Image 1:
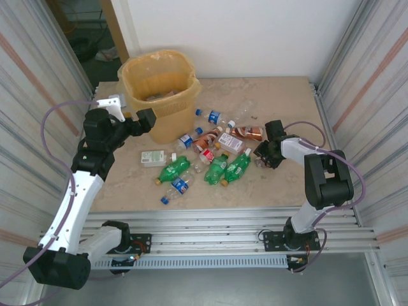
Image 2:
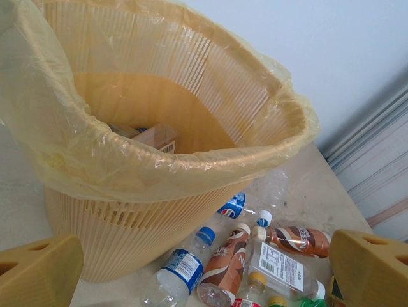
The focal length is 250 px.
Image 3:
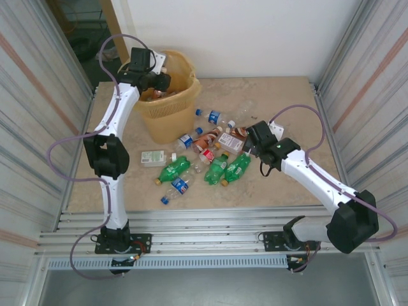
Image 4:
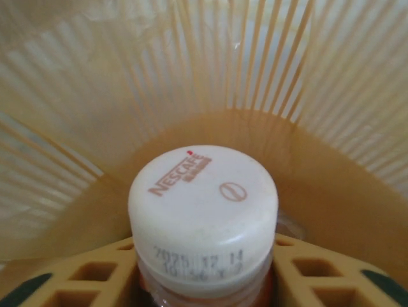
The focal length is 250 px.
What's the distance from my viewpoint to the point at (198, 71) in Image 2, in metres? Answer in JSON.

{"estimate_m": 0.373}

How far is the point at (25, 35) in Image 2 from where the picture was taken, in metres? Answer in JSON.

{"estimate_m": 0.149}

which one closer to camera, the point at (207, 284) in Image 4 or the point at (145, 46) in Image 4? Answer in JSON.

{"estimate": "point at (207, 284) in Image 4"}

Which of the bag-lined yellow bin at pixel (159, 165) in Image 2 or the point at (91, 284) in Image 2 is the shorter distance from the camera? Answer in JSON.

{"estimate": "bag-lined yellow bin at pixel (159, 165) in Image 2"}

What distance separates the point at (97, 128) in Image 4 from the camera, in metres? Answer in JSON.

{"estimate_m": 0.108}

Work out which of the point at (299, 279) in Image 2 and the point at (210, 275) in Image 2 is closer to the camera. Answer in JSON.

{"estimate": "point at (210, 275) in Image 2"}

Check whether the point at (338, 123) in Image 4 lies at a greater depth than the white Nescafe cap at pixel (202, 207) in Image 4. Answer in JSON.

{"estimate": true}

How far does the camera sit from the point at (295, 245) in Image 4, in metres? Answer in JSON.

{"estimate_m": 0.077}

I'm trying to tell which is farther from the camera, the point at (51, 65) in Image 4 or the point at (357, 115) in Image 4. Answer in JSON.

{"estimate": "point at (357, 115) in Image 4"}

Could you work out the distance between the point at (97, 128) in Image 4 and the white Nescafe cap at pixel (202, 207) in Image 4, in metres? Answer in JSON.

{"estimate_m": 0.072}

